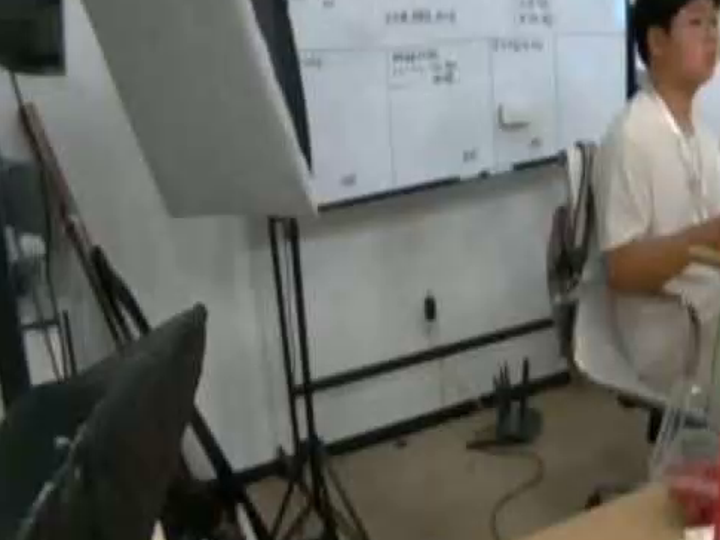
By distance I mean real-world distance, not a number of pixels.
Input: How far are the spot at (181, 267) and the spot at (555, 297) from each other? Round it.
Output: 1.5 metres
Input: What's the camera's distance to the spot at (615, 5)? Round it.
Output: 3.3 metres
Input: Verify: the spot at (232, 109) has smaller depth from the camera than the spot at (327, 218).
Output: yes
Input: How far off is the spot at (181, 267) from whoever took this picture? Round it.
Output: 2.9 metres
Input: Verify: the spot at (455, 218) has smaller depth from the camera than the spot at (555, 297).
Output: no
